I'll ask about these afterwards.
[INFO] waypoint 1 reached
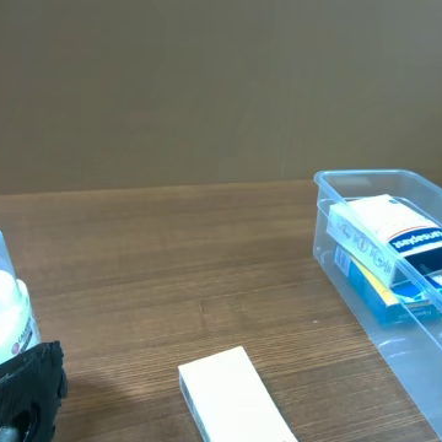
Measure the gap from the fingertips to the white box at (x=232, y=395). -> Looks like 19.2 cm.
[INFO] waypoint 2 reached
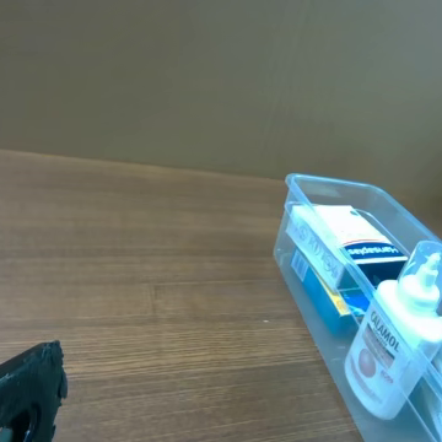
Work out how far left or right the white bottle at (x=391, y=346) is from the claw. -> About 9.1 cm to the right.
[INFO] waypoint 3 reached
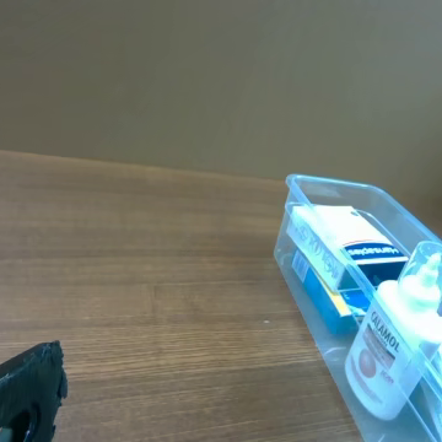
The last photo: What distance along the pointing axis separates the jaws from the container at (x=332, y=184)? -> Approx. 35.5 cm.
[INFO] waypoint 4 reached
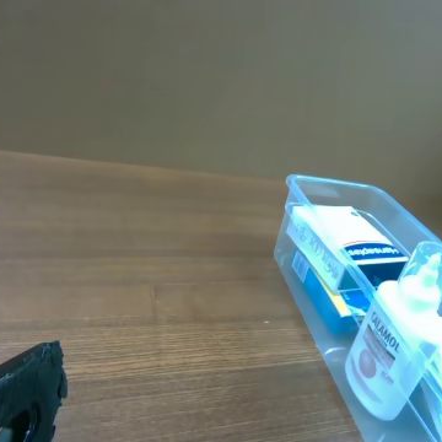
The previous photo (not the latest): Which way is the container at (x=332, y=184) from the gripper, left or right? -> Right, judging by the image.
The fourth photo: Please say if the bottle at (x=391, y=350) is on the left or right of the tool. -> It's right for the bottle at (x=391, y=350).
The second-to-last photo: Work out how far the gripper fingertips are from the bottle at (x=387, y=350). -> 20.9 cm away.
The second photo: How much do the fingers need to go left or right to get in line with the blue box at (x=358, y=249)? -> 9.4 cm to the right or so.
